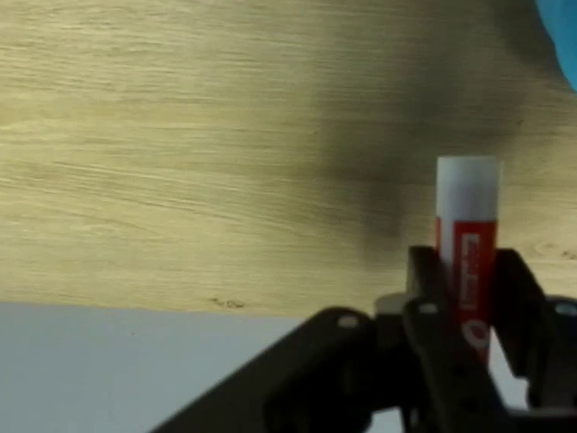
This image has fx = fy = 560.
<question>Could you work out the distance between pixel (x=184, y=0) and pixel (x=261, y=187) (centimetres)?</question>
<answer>approx 11.5 cm</answer>
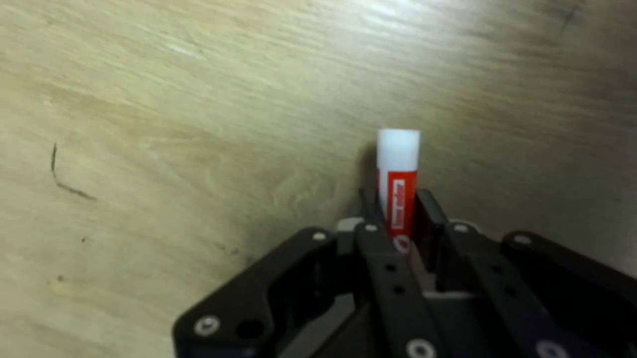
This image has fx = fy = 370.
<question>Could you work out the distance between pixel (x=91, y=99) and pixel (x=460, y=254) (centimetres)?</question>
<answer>approx 20.8 cm</answer>
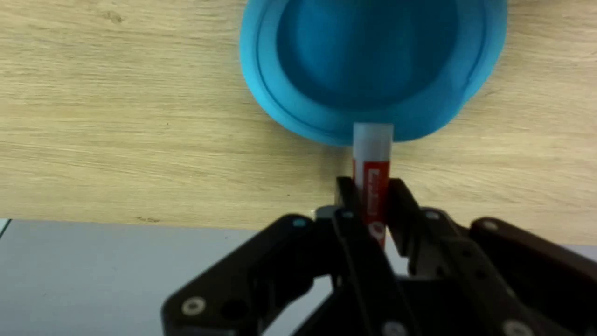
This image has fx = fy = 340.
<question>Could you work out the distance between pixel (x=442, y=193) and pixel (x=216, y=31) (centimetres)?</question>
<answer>approx 26.0 cm</answer>
